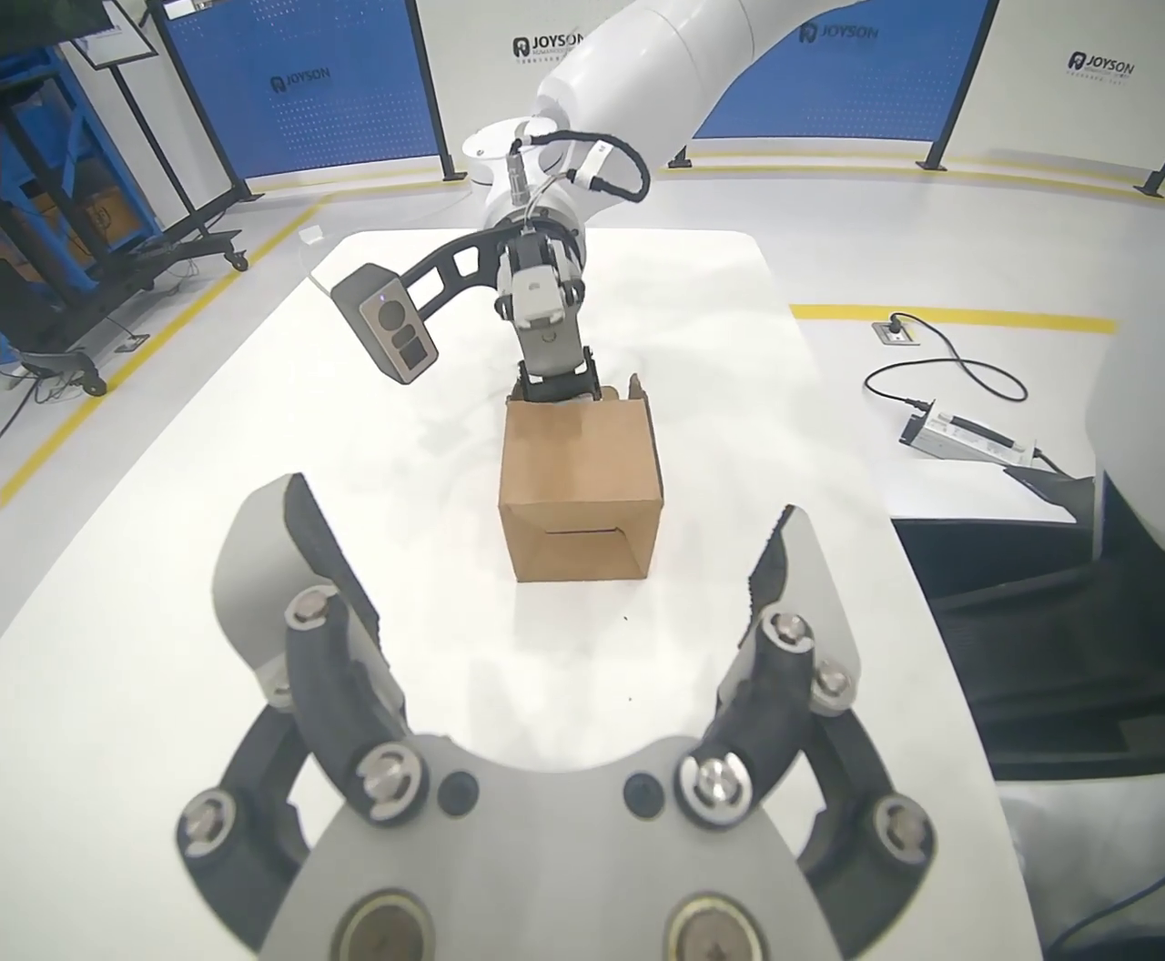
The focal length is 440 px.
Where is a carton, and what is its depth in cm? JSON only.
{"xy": [582, 454], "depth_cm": 22.9}
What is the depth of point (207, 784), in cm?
20.5
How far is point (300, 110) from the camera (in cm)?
247.9
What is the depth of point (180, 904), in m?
0.172
